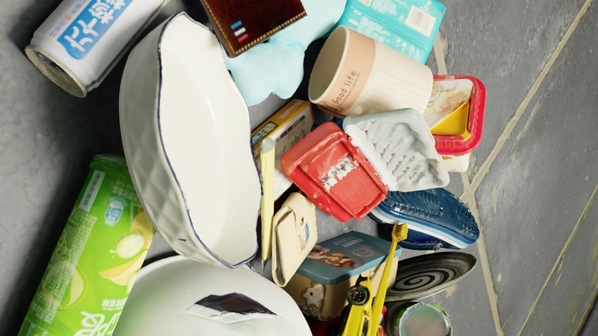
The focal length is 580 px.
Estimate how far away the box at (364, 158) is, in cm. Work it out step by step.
Opposite edges: (297, 187), (431, 135)
True size across the line of sight ≈ 16.3 cm
Apparent size = √((431 - 297)² + (187 - 135)²) = 144 px
Distance = focal length × true size / apparent size = 580 × 16.3 / 144 = 65.7 cm
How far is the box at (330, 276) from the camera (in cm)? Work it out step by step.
Opposite edges: (294, 301), (389, 241)
True size across the line of sight ≈ 14.6 cm
Apparent size = √((389 - 294)² + (301 - 241)²) = 112 px
Distance = focal length × true size / apparent size = 580 × 14.6 / 112 = 75.6 cm
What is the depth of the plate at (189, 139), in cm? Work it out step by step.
Opposite edges: (172, 16), (214, 265)
True size across the line of sight ≈ 20.5 cm
Apparent size = √((214 - 172)² + (265 - 16)²) = 253 px
Distance = focal length × true size / apparent size = 580 × 20.5 / 253 = 47.0 cm
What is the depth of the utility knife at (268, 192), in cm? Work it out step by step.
Opposite edges: (267, 137), (266, 260)
True size across the line of sight ≈ 12.9 cm
Apparent size = √((267 - 266)² + (260 - 137)²) = 123 px
Distance = focal length × true size / apparent size = 580 × 12.9 / 123 = 60.8 cm
